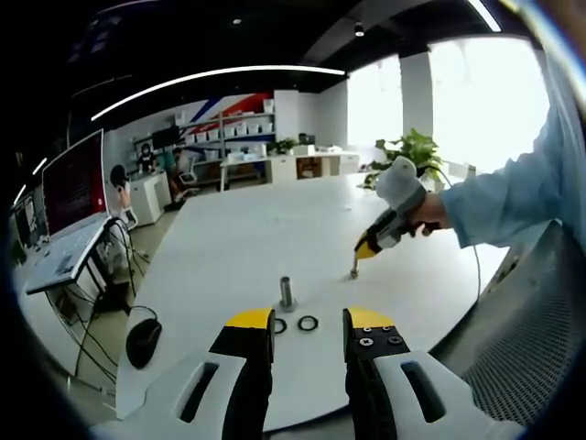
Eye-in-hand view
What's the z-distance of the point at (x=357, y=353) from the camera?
Close to 66 mm.
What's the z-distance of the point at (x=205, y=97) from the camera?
Close to 4253 mm.
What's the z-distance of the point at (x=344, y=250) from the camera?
Close to 494 mm.
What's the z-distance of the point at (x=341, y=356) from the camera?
Close to 232 mm.
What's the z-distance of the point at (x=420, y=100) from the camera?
Close to 2063 mm.
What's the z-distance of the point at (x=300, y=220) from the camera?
Close to 677 mm.
